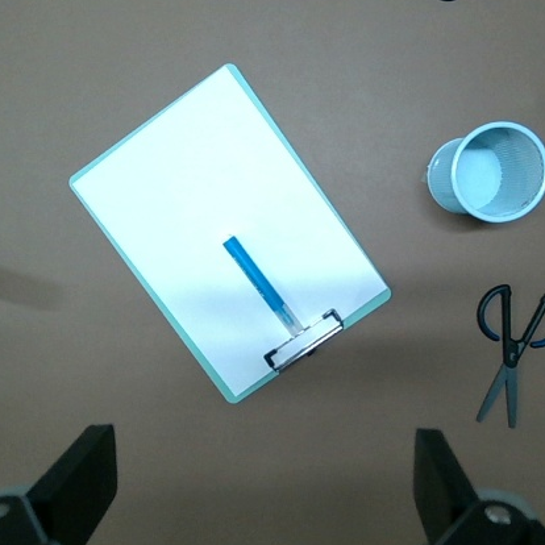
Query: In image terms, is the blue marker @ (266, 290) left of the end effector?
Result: Yes
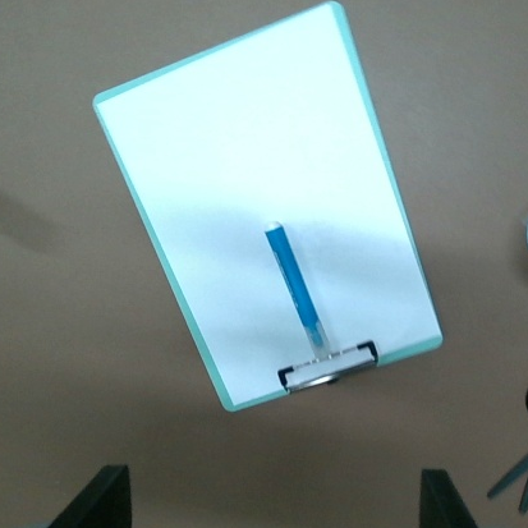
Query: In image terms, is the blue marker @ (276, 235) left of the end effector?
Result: Yes
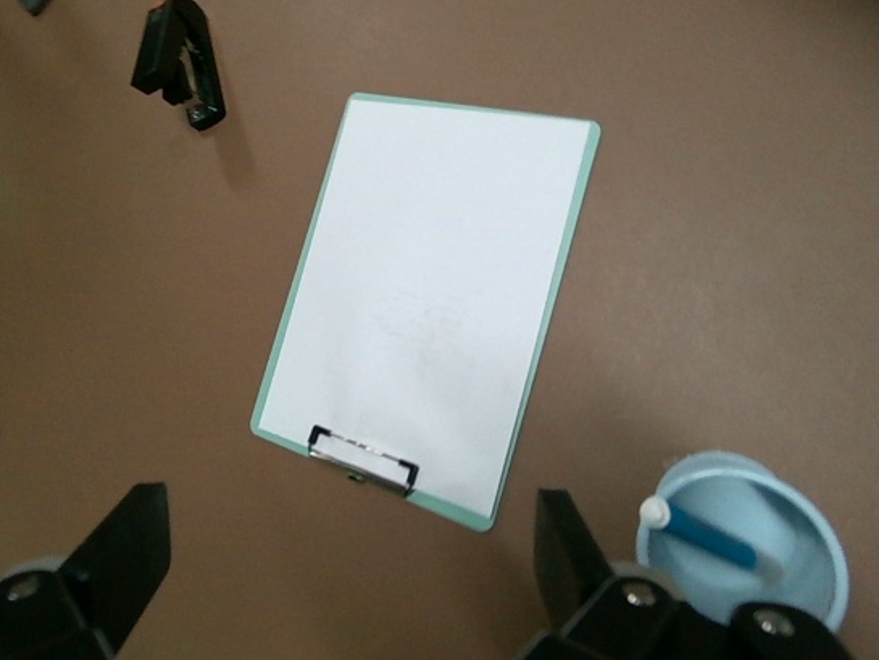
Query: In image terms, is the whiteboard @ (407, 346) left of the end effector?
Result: No
